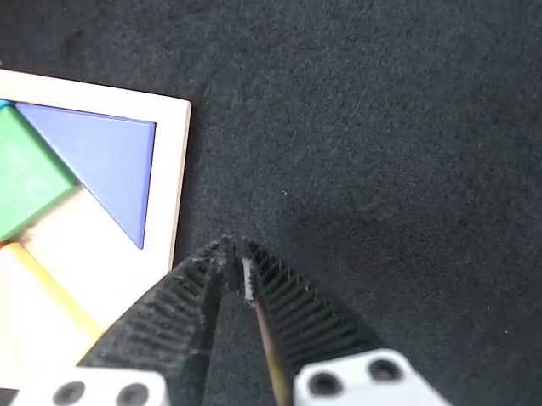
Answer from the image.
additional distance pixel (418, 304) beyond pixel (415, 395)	9.1 centimetres.
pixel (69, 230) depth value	14.6 centimetres.
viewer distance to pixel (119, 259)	14.9 centimetres.
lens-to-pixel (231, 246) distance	12.5 centimetres.
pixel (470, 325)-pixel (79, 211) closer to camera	Pixel (79, 211).
